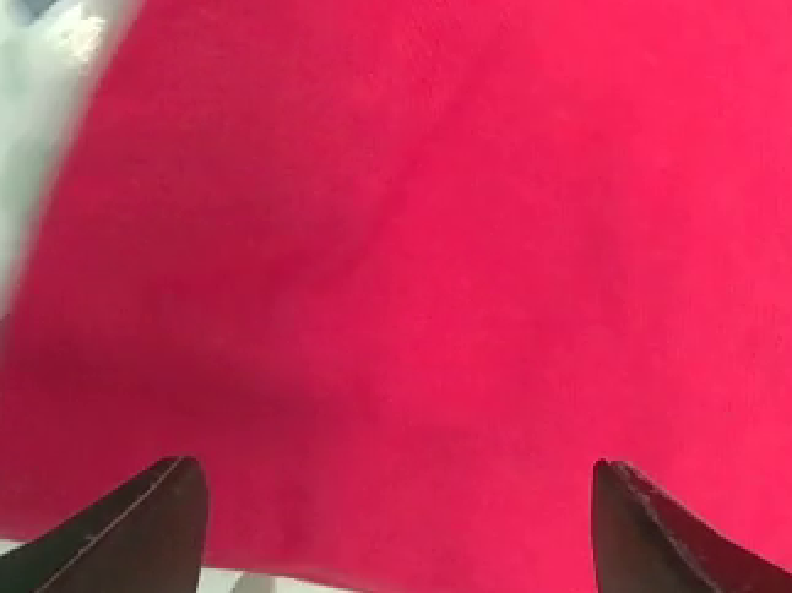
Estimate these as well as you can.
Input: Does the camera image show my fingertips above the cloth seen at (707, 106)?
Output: No.
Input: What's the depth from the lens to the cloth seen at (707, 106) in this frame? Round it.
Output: About 0.24 metres.
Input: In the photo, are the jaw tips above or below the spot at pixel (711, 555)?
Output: In the photo, the jaw tips are above the spot at pixel (711, 555).
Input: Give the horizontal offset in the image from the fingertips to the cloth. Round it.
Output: 0.07 metres to the right, approximately.
